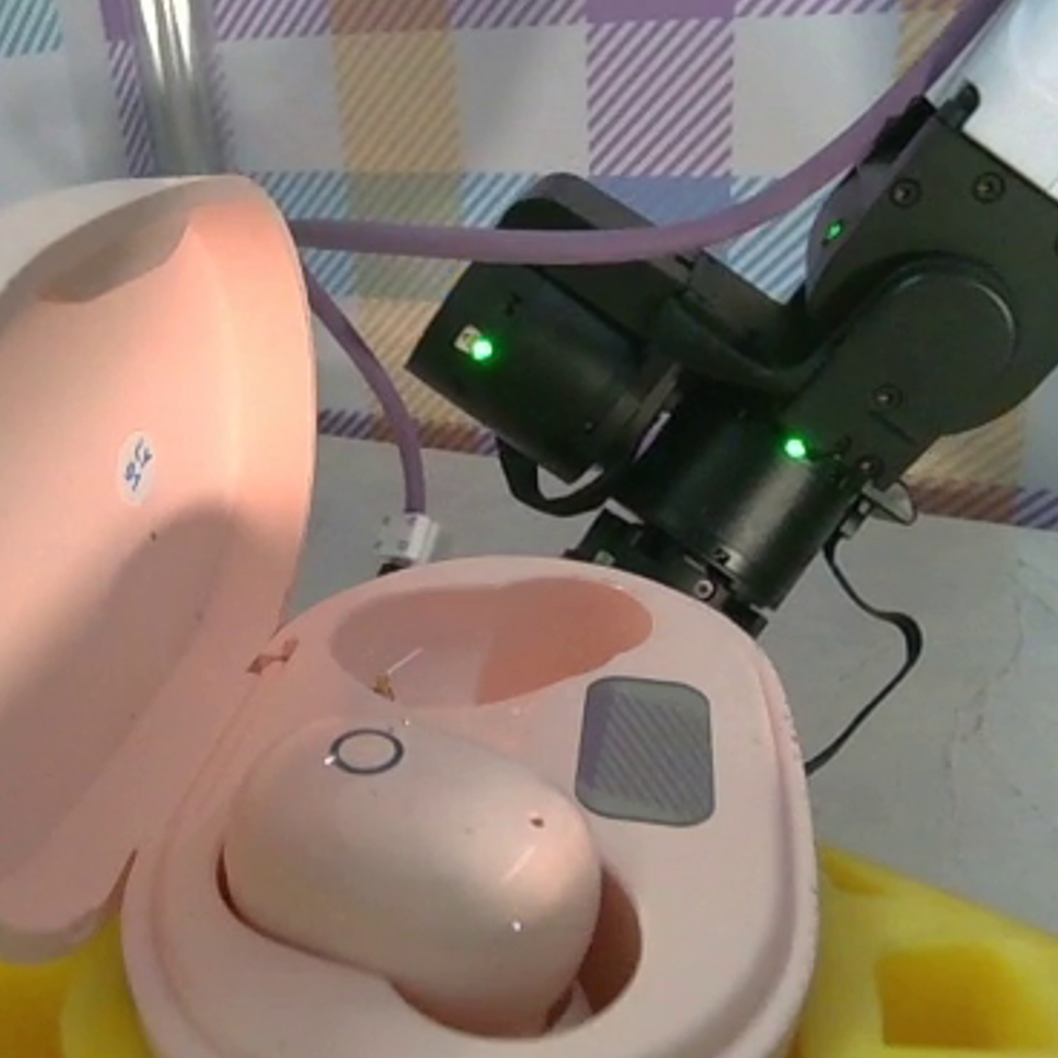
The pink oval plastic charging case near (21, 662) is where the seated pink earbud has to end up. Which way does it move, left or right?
left
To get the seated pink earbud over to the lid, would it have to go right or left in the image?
left
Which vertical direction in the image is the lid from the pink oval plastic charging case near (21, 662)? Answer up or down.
up
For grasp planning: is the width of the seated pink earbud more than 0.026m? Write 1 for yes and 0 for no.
0
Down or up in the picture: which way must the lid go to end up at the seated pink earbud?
down
